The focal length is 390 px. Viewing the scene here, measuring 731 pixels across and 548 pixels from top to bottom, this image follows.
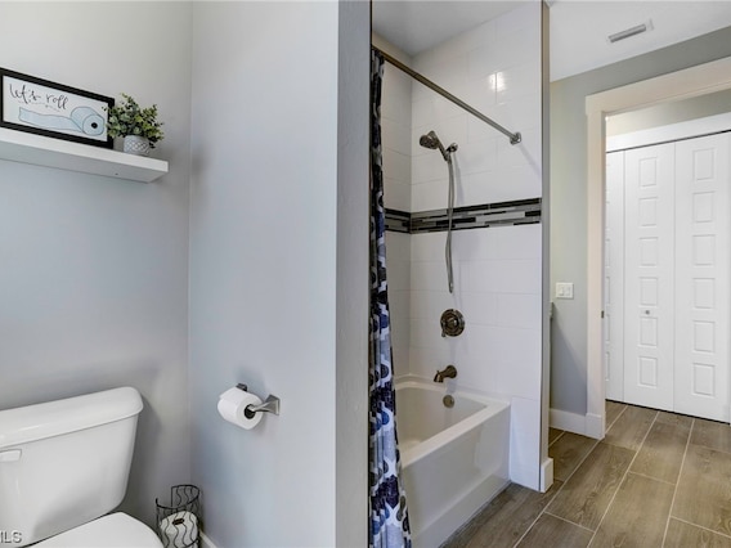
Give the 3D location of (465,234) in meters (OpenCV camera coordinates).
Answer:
(0.60, -0.24, 2.39)

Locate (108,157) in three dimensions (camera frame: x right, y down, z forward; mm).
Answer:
(-833, -377, 1217)

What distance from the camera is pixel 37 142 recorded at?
3.57 ft

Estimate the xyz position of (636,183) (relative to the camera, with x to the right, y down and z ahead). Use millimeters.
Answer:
(2323, -781, 3459)

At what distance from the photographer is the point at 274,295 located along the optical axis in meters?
1.17

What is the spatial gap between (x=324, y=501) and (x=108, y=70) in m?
1.62

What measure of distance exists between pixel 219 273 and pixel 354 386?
0.71m

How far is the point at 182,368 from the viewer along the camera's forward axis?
1579mm

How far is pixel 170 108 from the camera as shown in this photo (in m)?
1.54

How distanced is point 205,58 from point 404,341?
76.5 inches

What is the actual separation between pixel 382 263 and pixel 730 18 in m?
2.66

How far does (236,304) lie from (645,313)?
3.53 metres

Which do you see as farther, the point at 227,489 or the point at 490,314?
the point at 490,314

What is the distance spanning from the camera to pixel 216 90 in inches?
57.2

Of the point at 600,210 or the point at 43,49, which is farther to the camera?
the point at 600,210

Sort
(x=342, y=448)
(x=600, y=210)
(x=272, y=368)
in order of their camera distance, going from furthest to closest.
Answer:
(x=600, y=210)
(x=272, y=368)
(x=342, y=448)

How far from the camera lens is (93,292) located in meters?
1.34

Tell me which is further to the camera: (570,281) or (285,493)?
(570,281)

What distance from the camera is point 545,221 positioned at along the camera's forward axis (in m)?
2.12

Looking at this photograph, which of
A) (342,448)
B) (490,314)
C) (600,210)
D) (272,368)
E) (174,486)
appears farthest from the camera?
(600,210)

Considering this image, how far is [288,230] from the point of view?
1116 millimetres

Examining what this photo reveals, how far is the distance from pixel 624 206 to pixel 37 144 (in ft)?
13.2

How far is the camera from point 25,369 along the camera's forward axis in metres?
1.20
